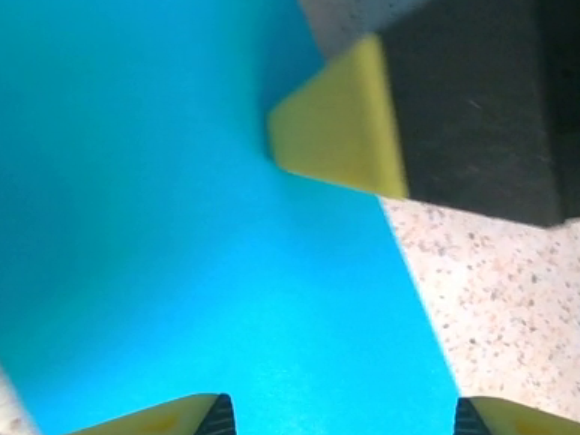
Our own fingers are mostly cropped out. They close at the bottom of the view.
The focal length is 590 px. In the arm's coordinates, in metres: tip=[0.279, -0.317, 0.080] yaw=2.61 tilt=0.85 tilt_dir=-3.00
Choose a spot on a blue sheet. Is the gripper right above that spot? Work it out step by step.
Blue sheet: pixel (84, 35)
Spot straight below the gripper: (162, 350)
Gap right in the image ≈ -0.019 m
Gap up in the image ≈ 0.074 m
Image right, in the arm's axes = (cos(yaw), sin(yaw)) = (cos(2.61), sin(2.61)) = (-0.862, 0.507)
Image up, in the arm's axes = (-sin(yaw), cos(yaw)) = (-0.507, -0.862)
Move = gap right · image right + gap up · image up = -0.019 · (-0.862, 0.507) + 0.074 · (-0.507, -0.862) = (-0.021, -0.073) m
New position = tip + move = (0.279, -0.317) + (-0.021, -0.073) = (0.258, -0.390) m
Length of the move = √((-0.021)² + (-0.073)²) = 0.076 m
Lined up (within 0.02 m)? 0.076 ≥ 0.02, so no
